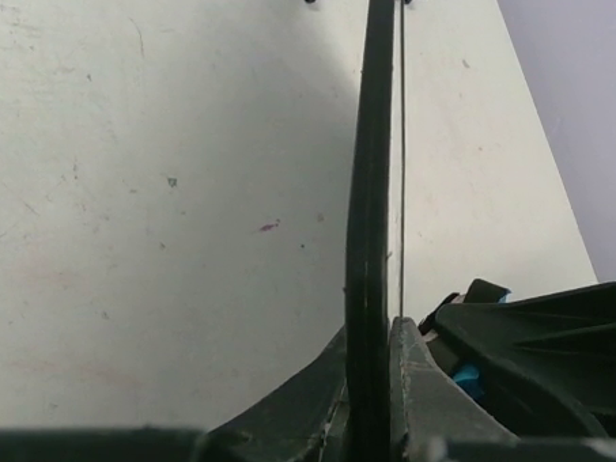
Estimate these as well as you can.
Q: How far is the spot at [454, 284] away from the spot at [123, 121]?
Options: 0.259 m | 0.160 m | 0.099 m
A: 0.259 m
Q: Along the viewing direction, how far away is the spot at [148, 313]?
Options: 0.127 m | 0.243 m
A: 0.243 m
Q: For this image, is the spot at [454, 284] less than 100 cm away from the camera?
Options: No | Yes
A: Yes
